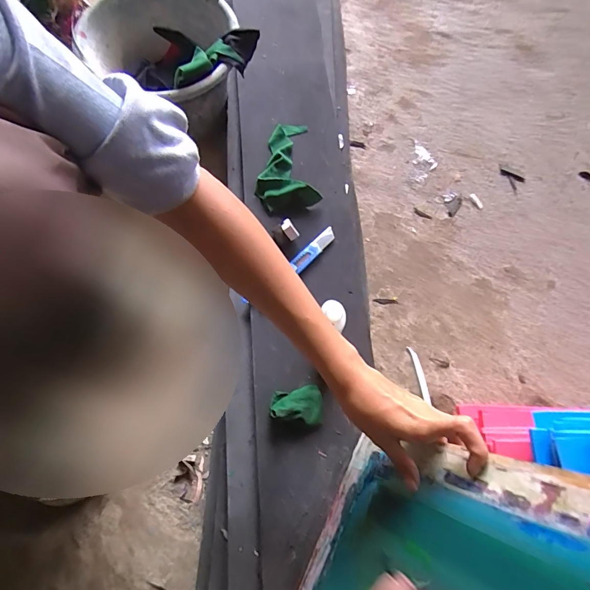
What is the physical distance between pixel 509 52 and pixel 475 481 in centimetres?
85.5

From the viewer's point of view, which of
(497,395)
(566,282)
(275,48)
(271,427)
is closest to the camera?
(271,427)

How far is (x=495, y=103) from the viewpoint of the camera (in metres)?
0.721

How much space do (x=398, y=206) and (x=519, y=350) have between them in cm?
29.5

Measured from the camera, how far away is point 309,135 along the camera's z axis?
62.7 cm

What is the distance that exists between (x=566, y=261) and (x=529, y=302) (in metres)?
0.103

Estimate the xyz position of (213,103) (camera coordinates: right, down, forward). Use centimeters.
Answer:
(-13.9, -33.0, 65.0)

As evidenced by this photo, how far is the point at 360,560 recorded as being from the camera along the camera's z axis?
0.341 m

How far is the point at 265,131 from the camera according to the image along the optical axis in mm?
632

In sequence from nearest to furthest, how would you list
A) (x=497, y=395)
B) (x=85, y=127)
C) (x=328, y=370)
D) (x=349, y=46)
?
(x=85, y=127) < (x=328, y=370) < (x=497, y=395) < (x=349, y=46)

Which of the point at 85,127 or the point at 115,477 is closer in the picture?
the point at 85,127

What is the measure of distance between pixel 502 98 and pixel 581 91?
0.158 metres

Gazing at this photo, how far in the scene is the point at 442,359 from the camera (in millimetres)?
554

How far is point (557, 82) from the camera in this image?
743mm

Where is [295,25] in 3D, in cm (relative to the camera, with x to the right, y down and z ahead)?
(0.1, -50.2, 70.4)

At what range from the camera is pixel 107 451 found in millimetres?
501

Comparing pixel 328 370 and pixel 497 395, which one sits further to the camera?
pixel 497 395

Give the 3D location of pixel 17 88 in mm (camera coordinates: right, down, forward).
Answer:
(-146, -109, 199)

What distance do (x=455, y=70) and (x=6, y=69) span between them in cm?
79.5

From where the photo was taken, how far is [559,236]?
0.625 metres

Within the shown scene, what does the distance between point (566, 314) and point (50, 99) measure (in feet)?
2.227

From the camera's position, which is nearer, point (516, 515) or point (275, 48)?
point (516, 515)

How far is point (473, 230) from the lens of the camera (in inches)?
24.72
